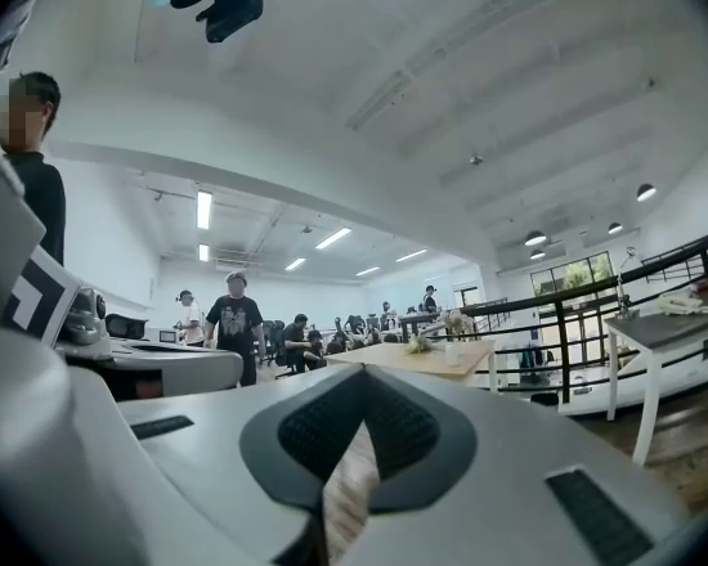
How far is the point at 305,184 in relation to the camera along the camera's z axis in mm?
1488

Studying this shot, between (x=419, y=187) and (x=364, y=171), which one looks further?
(x=419, y=187)

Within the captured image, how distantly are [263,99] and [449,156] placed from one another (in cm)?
298.8

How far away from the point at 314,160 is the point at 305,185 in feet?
1.101

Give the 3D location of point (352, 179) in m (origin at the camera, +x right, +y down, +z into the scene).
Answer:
(-0.029, -1.075, 1.853)

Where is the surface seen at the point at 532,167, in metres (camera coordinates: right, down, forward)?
(3.746, -2.353, 2.725)

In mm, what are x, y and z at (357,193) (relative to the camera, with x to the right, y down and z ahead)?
(27, -921, 1875)

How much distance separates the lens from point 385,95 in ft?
4.967

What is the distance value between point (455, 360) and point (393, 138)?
2.875m

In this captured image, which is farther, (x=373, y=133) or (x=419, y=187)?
(x=419, y=187)

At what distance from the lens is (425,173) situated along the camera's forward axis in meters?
3.105

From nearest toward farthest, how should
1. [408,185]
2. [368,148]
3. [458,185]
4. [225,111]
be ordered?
[225,111]
[368,148]
[408,185]
[458,185]

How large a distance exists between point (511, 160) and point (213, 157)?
460.2 centimetres

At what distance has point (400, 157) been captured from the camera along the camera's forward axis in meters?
2.621

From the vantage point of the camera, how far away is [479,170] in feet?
9.919

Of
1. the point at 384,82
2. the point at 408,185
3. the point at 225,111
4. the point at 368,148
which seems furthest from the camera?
the point at 408,185

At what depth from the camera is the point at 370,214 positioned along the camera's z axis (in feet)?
6.416

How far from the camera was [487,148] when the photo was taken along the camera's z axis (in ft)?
8.132

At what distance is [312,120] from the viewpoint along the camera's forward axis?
62.78 inches

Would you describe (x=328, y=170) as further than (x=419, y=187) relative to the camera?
No

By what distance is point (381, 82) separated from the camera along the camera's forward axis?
138.0cm

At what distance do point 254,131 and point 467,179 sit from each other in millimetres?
3904

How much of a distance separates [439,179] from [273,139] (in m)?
3.255
